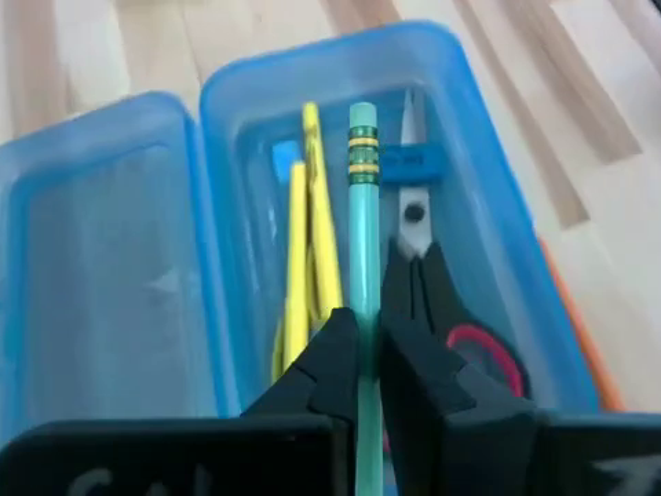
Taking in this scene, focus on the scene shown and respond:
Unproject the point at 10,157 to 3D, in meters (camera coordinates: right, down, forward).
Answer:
(-0.193, -0.054, 0.262)

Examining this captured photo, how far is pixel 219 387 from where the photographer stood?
0.22 metres

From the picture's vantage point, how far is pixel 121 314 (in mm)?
238

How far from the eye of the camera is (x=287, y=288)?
9.12 inches

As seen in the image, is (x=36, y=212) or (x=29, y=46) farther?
(x=29, y=46)

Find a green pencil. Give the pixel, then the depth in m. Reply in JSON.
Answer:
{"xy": [361, 179], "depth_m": 0.107}

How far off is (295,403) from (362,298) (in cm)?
4.2

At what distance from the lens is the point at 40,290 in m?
0.25

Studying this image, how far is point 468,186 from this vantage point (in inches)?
9.54

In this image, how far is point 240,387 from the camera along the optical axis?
0.702ft

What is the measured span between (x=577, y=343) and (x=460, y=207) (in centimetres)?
8.6

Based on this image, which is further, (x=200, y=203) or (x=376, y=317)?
(x=200, y=203)

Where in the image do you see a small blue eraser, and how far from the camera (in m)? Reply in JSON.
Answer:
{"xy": [411, 163], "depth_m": 0.241}

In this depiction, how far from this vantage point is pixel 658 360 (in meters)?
0.21

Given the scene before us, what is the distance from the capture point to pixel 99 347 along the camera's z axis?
0.23 meters

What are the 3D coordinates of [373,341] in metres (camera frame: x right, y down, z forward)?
(0.009, 0.019, 0.093)

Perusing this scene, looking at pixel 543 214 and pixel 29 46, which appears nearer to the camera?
pixel 543 214

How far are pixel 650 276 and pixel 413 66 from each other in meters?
0.17

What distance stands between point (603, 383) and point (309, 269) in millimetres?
148
